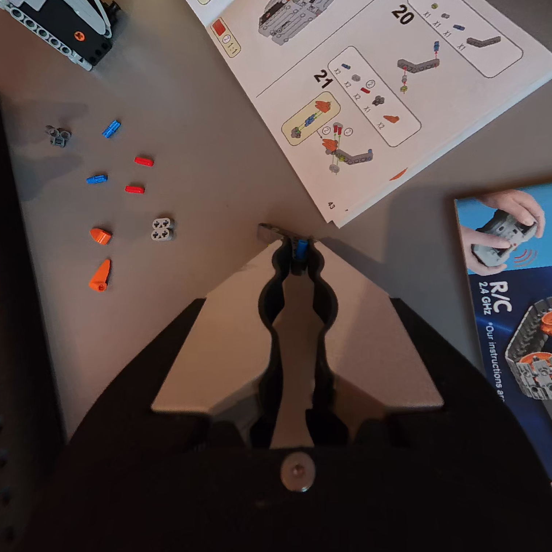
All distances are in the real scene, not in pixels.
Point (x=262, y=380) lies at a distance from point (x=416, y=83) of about 16.6 centimetres.
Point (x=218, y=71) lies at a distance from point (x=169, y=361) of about 21.2 centimetres.
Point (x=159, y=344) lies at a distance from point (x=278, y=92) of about 16.7 centimetres.
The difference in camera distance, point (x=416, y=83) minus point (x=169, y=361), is 6.7 centimetres.
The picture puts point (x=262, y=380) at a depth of 7.1 centimetres.
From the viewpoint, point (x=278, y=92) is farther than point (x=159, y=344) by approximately 9.6 centimetres.
